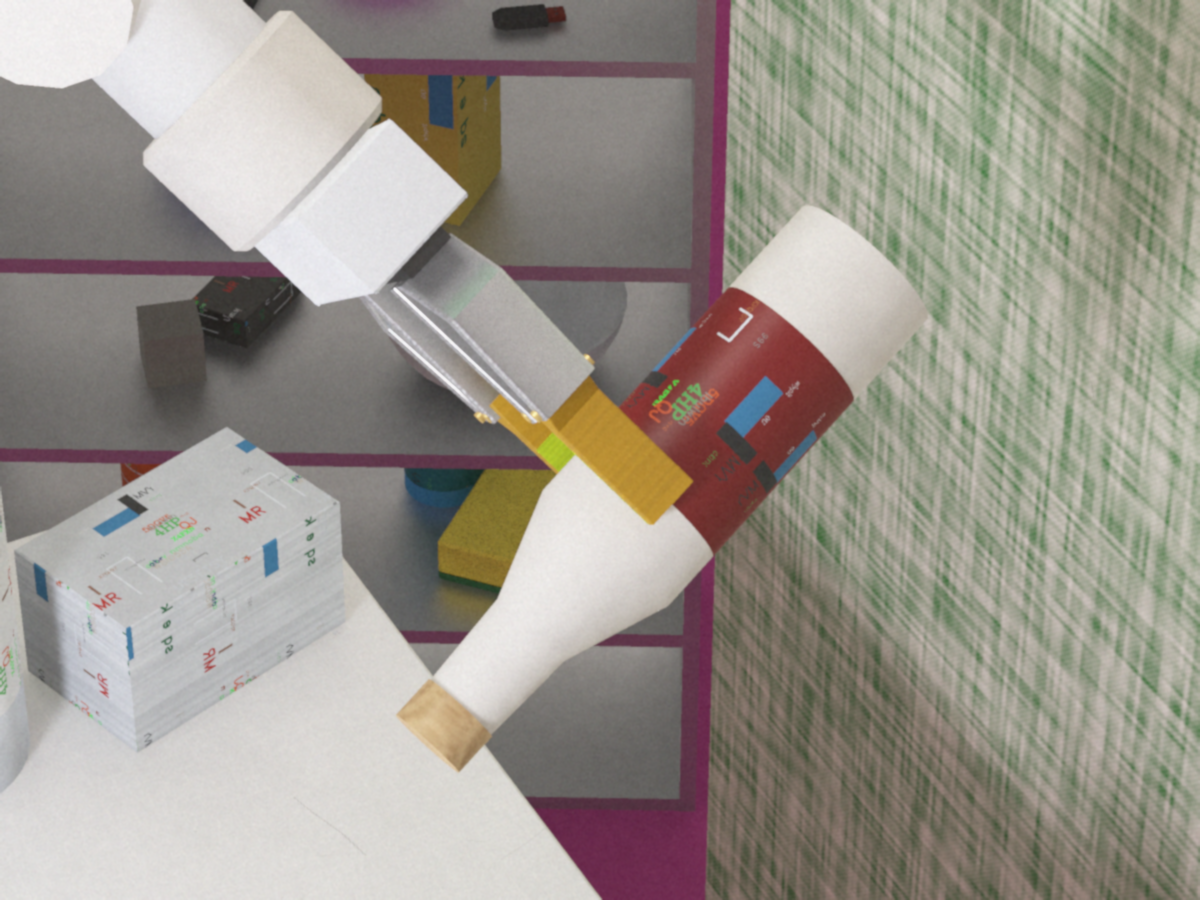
Give me the depth of the bottle at (711, 428). I need it in feet. Leave out the unit. 4.4
depth of the box at (181, 587)
I need it in feet. Leave out the unit. 5.4
Length of the straight line joining the bottle at (711, 428) and the box at (181, 587) in feet? Leave out the unit. 1.3
is the surface at (666, 885) nearer to camera compared to the surface at (164, 498)
Write 1 for yes and 0 for no. 0
distance from camera to the surface at (893, 278) in feet? Leave out the unit. 4.5
What's the depth to the surface at (110, 566) in feet? Leave out the unit. 5.5
The surface at (788, 429) or the surface at (59, 615): which one is farther away from the camera? surface at (59, 615)
Depth of the surface at (1077, 311) from the viewer in feet? Leave out the unit. 5.4
